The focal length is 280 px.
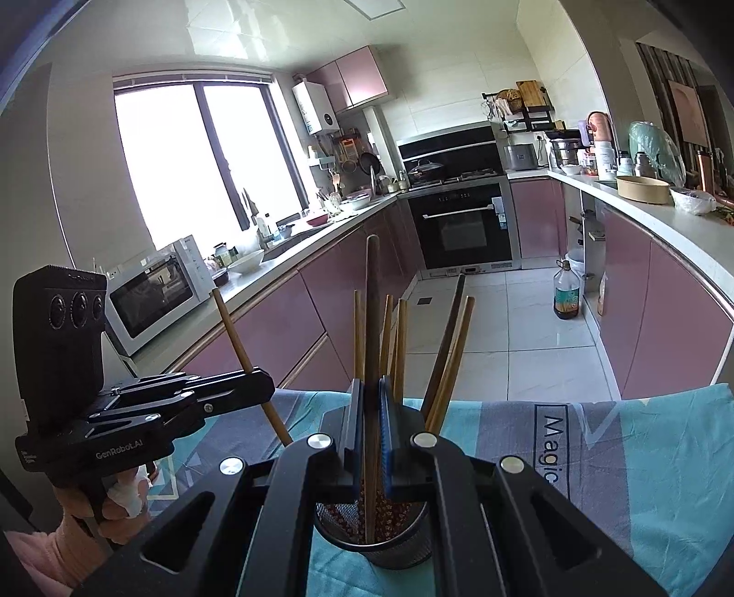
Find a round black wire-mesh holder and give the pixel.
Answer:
(374, 535)

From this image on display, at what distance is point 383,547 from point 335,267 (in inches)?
49.43

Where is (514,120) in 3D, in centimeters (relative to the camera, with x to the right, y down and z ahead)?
(121.8, -164.7, 168.6)

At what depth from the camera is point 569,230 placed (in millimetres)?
1396

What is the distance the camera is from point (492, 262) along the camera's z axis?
2.044 m

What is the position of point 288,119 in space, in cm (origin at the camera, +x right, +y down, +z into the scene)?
(-64.7, -159.9, 179.5)

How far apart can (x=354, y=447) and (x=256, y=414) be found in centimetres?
37.8

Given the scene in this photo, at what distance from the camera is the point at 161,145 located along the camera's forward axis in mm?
1012

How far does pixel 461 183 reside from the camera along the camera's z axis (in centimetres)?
180.4

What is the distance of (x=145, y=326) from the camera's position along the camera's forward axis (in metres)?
0.676

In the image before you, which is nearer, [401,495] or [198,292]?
[401,495]

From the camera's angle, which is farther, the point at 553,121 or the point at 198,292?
the point at 553,121

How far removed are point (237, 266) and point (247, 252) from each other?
1.255ft

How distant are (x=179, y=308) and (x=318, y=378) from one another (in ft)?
2.025

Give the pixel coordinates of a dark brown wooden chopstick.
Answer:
(373, 321)

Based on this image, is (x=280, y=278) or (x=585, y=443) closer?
(x=585, y=443)

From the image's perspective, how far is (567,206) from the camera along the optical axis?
1.348 metres

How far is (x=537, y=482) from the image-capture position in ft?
0.171

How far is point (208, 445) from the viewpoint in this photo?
35.7 cm
